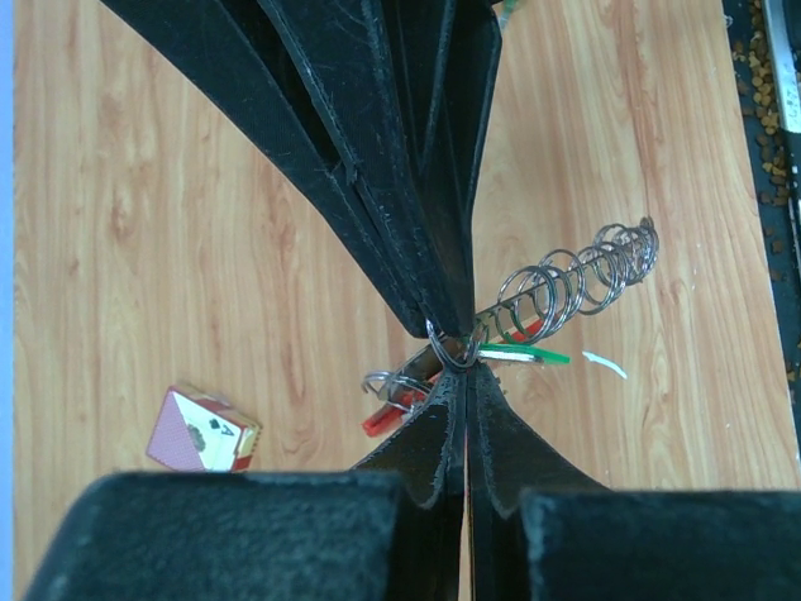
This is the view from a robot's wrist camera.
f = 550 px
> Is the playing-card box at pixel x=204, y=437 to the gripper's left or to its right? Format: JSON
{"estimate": "left"}
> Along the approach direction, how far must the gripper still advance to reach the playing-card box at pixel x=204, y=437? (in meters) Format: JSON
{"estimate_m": 0.120}
